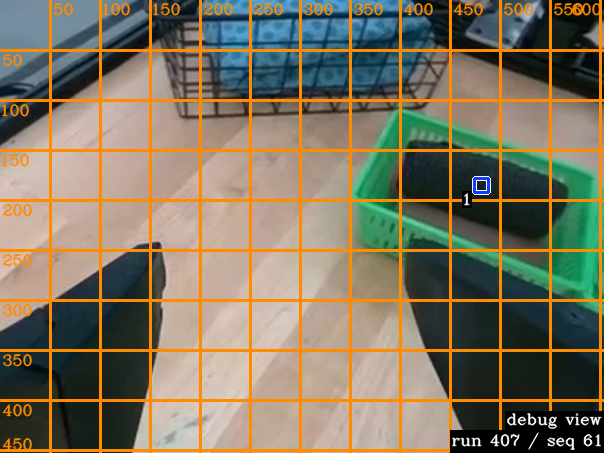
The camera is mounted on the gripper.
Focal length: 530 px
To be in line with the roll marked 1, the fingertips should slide 157 millimeters right.
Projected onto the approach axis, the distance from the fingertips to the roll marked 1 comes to 239 millimeters.
